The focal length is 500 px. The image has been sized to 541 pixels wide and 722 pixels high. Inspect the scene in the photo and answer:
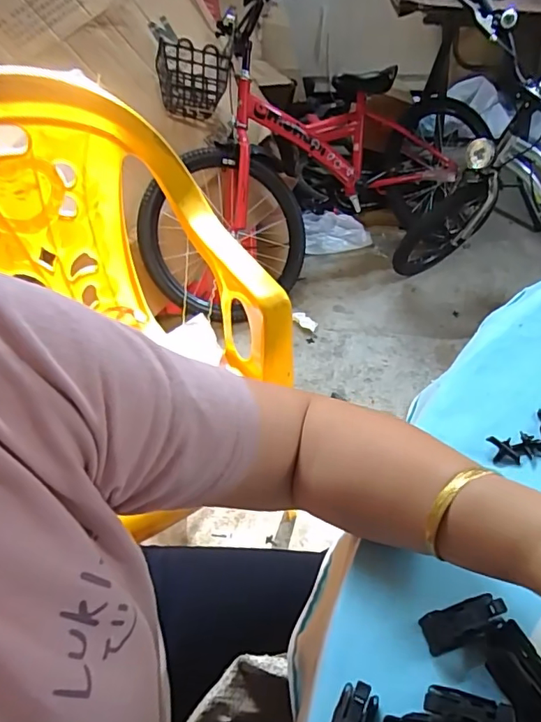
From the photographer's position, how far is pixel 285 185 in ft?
5.323

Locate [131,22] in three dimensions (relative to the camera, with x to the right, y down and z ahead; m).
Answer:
(-0.400, -1.012, 1.590)

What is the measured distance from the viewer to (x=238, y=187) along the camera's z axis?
158.9 cm

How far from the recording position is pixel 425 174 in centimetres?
178.5

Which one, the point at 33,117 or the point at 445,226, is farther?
the point at 445,226

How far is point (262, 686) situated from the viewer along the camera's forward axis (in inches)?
17.42

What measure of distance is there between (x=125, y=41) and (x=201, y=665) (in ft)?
5.549

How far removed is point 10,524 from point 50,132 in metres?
0.831

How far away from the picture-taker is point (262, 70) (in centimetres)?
212.5

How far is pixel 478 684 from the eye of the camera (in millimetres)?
260

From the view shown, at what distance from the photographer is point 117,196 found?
3.147 ft

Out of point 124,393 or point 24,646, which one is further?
point 124,393

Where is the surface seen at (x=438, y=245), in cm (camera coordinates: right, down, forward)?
(59.0, -40.1, 168.8)

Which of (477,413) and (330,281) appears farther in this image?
(330,281)

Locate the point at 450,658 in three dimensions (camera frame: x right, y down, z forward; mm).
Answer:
(101, 166, 269)

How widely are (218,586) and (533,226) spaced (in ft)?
6.607

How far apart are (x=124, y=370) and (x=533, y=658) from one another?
0.256 meters

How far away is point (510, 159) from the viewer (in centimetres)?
129.7

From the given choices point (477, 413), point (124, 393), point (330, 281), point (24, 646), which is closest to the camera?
point (24, 646)

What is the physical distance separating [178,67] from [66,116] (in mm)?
745

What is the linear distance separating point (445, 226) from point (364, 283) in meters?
0.337

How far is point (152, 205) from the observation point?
154.4 centimetres

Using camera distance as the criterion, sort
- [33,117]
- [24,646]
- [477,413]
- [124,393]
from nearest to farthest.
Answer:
1. [24,646]
2. [124,393]
3. [477,413]
4. [33,117]
